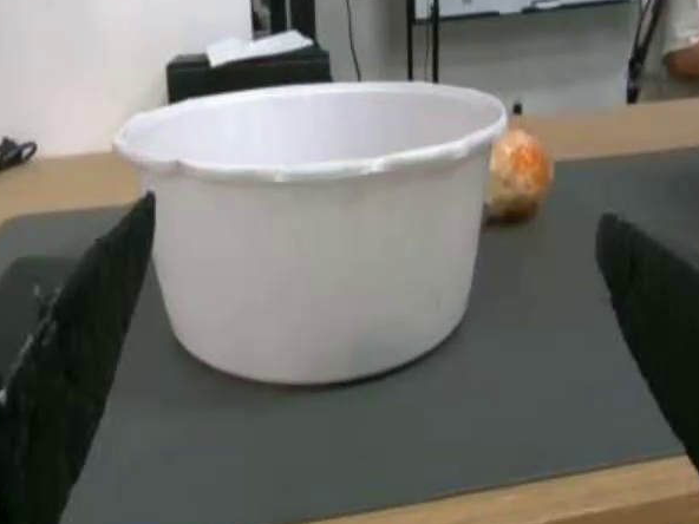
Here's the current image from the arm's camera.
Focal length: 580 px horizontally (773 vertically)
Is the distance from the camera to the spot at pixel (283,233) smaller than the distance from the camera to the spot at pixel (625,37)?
Yes

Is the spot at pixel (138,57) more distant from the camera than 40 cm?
Yes

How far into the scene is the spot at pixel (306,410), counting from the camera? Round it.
29 cm

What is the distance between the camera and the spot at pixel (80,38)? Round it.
74 cm

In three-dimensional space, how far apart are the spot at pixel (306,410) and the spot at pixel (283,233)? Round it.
7 cm

